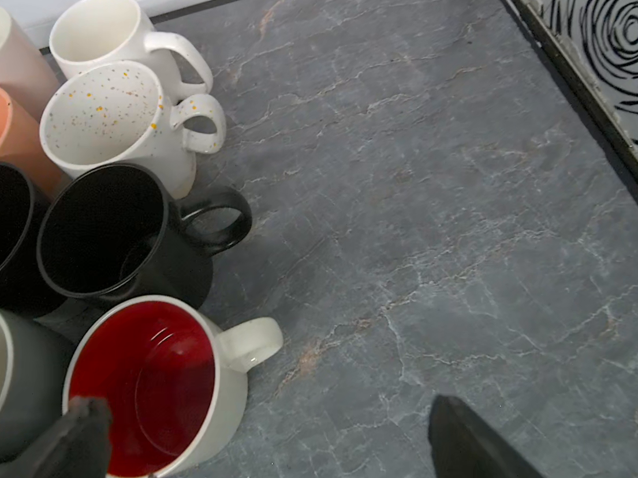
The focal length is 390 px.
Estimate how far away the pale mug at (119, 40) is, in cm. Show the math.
Actual size ≈ 12.9 cm
Opposite edges: (52, 27), (202, 57)
Size in pixels = √((202 − 52)² + (57 − 27)²) = 153 px
Depth = focal length × actual size / size in pixels = 390 × 12.9 / 153 = 32.9 cm
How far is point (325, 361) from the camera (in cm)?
26.5
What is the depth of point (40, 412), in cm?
20.7
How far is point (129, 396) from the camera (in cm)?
25.7
